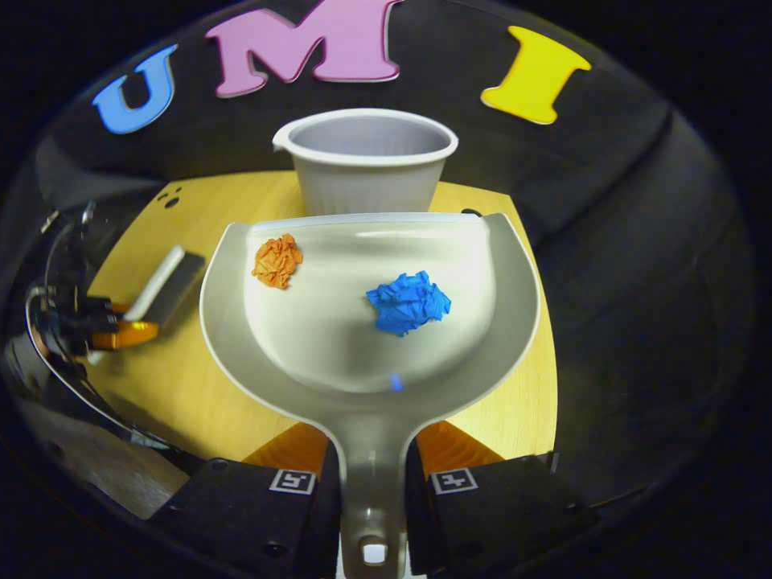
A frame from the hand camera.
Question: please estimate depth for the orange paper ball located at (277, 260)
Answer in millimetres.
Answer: about 186 millimetres

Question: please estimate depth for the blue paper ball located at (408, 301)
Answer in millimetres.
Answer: about 173 millimetres

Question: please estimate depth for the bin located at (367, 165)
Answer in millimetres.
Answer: about 200 millimetres

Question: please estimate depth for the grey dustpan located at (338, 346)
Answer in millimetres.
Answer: about 171 millimetres

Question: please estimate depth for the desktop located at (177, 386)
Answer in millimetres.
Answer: about 316 millimetres

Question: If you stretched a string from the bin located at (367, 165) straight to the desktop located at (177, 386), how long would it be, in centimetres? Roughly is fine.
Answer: about 46 centimetres

